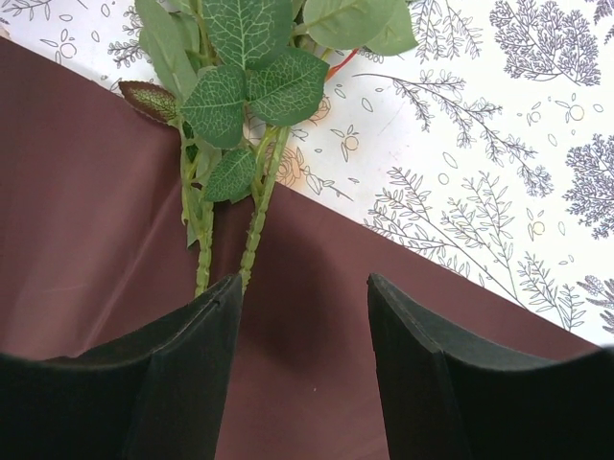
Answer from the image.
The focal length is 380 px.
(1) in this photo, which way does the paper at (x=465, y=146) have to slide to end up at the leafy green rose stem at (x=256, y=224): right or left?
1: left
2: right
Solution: 1
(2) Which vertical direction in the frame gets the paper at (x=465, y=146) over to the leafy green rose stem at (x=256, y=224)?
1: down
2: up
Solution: 1
